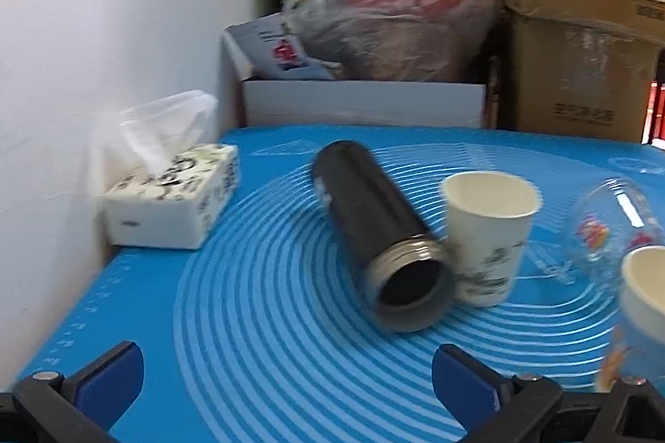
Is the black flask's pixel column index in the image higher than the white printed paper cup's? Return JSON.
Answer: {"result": "no"}
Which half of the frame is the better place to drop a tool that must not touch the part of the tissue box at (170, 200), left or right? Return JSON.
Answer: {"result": "right"}
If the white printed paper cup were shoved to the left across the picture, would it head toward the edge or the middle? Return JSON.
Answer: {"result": "the middle"}
